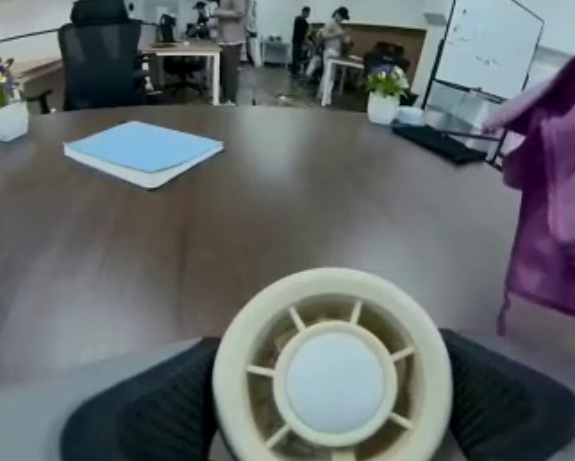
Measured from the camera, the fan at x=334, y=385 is 70 millimetres away.
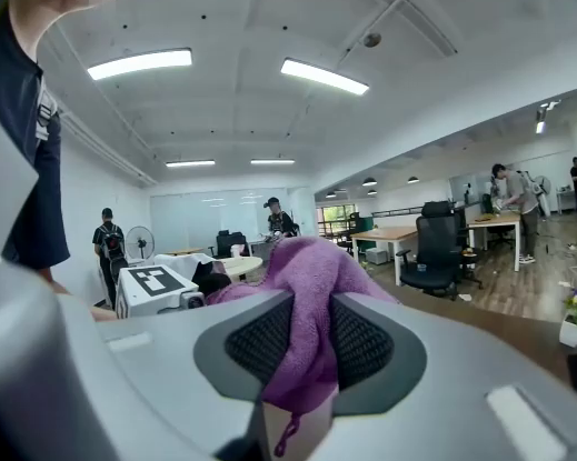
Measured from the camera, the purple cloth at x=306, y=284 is 99 millimetres away.
